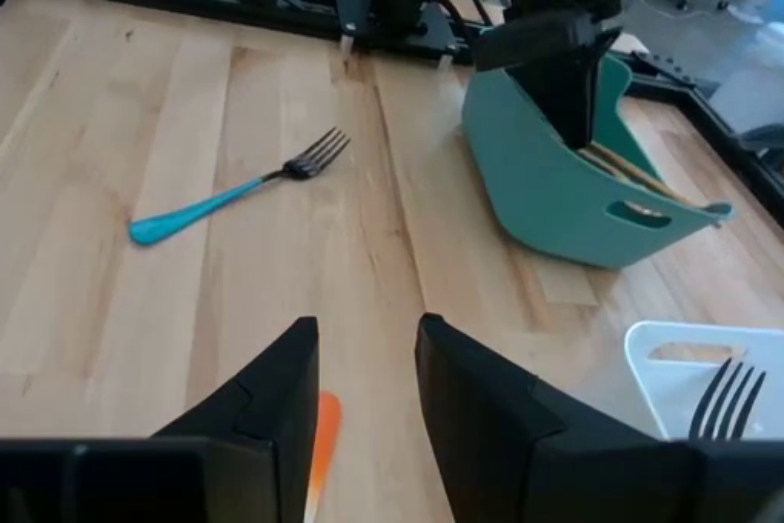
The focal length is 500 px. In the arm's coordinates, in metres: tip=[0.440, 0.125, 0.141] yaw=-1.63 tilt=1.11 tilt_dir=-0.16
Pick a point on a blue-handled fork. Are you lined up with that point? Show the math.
Blue-handled fork: at (152, 229)
Going straight down, the gripper lands at: (280, 519)
Error right in the picture ≈ -0.088 m
Error up in the picture ≈ 0.152 m
Picture right, in the arm's axes = (cos(yaw), sin(yaw)) = (cos(-1.63), sin(-1.63)) = (-0.059, -0.998)
Picture up, in the arm's axes = (-sin(yaw), cos(yaw)) = (0.998, -0.059)
Move = error right × picture right + error up × picture up = -0.088 × (-0.059, -0.998) + 0.152 × (0.998, -0.059) = (0.157, 0.079) m
Goal = tip + move = (0.440, 0.125) + (0.157, 0.079) = (0.597, 0.204) m
Distance to move = √(0.157² + 0.079²) = 0.176 m
Lined up (within 0.02 m)? 0.176 ≥ 0.02, so no
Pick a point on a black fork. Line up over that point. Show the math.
Black fork: at (730, 422)
Going straight down, the gripper lands at: (280, 519)
Error right in the picture ≈ 0.237 m
Error up in the picture ≈ 0.049 m
Picture right, in the arm's axes = (cos(yaw), sin(yaw)) = (cos(-1.63), sin(-1.63)) = (-0.059, -0.998)
Picture up, in the arm's axes = (-sin(yaw), cos(yaw)) = (0.998, -0.059)
Move = error right × picture right + error up × picture up = 0.237 × (-0.059, -0.998) + 0.049 × (0.998, -0.059) = (0.035, -0.239) m
Goal = tip + move = (0.440, 0.125) + (0.035, -0.239) = (0.475, -0.114) m
Distance to move = √(0.035² + (-0.239)²) = 0.242 m
Lined up to begin with (within 0.02 m)? 0.242 ≥ 0.02, so no
